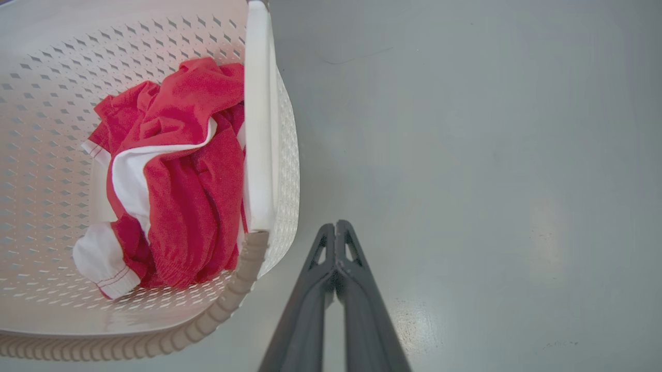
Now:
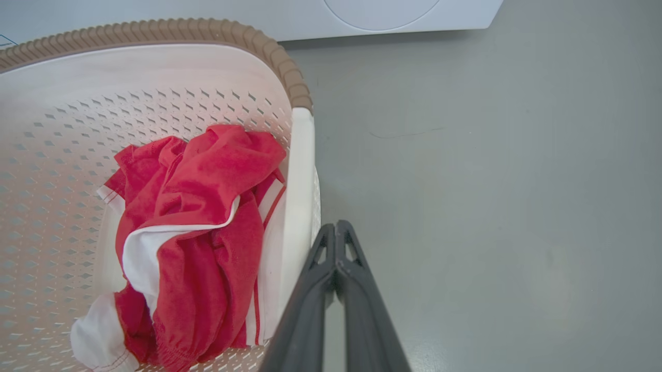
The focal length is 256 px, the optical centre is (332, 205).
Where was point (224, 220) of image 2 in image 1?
[203, 139]
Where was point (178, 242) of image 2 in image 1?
[162, 161]
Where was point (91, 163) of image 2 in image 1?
[72, 117]
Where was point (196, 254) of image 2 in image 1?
[181, 176]
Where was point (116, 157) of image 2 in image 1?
[95, 109]
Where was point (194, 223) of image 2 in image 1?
[175, 144]
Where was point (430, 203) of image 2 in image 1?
[397, 120]
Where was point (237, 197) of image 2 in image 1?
[212, 119]
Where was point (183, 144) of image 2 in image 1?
[158, 87]
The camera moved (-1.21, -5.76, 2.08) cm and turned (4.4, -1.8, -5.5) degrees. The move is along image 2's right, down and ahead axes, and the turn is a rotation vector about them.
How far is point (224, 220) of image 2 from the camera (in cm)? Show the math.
Same point in image 1: (203, 139)
Lens distortion: small
Without the rotation = (203, 139) rotated by (-4.4, 1.8, 5.5) degrees = (221, 149)
Shift in y = 149 − 220 = -71 px
Pixels from centre = 149 − 205 = -56 px
Depth = (focal length × move down − pixels from centre × move ahead) ÷ shift = (256 × (-5.76) − (-56) × 2.08) ÷ (-71) = (-1474.56 − (-116.48)) ÷ (-71) = -1358.08 ÷ (-71) = 19.1 cm
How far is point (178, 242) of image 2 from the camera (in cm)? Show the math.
Same point in image 1: (162, 161)
Lens distortion: small
Without the rotation = (162, 161) rotated by (-4.4, 1.8, 5.5) degrees = (179, 167)
Shift in y = 167 − 242 = -75 px
Pixels from centre = 167 − 205 = -38 px
Depth = (focal length × move down − pixels from centre × move ahead) ÷ shift = (256 × (-5.76) − (-38) × 2.08) ÷ (-75) = (-1474.56 − (-79.04)) ÷ (-75) = -1395.52 ÷ (-75) = 18.6 cm
